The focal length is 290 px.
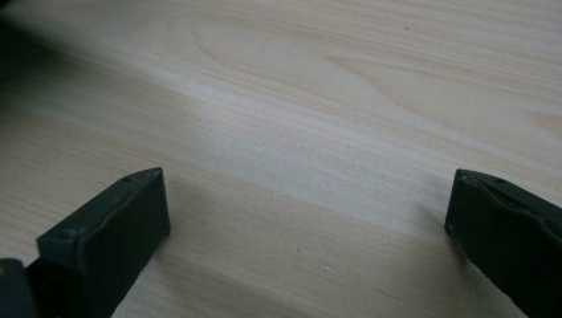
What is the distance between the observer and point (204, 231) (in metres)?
0.095

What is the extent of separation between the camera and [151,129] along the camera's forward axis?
0.372 ft

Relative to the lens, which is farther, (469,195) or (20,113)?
(20,113)

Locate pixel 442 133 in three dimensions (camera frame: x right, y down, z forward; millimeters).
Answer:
(63, -10, 112)

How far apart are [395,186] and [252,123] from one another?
5.8 centimetres

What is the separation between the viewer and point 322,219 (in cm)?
9.6

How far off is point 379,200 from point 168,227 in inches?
2.81

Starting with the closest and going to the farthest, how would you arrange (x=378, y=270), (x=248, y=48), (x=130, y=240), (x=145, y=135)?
1. (x=130, y=240)
2. (x=378, y=270)
3. (x=145, y=135)
4. (x=248, y=48)

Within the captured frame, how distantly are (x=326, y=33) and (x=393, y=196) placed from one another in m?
0.084

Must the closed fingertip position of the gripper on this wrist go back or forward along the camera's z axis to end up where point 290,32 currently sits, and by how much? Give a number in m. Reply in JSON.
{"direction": "forward", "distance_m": 0.026}

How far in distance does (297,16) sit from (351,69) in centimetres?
4.3

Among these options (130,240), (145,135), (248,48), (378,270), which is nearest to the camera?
(130,240)

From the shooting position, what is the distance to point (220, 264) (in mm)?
90

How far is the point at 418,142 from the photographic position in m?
0.110

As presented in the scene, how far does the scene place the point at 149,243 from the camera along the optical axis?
7.3 cm

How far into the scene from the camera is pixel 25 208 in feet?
0.323

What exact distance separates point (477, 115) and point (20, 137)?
0.181 m

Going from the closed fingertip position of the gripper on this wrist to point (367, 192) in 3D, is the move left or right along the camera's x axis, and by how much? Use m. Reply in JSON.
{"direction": "right", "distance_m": 0.022}

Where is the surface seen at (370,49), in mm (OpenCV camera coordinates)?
(42, -50, 133)

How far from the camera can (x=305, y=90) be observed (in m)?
0.122

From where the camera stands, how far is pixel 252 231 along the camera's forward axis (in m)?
0.095

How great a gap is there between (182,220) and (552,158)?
5.35 inches

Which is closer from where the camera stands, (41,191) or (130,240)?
(130,240)

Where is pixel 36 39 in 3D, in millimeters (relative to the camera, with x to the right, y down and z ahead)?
(-117, -57, 138)

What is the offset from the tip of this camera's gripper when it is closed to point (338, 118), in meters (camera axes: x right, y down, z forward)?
(0.014, -0.023, 0.003)

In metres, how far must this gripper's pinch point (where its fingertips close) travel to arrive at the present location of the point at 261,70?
0.051

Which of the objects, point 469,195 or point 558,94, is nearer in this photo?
point 469,195
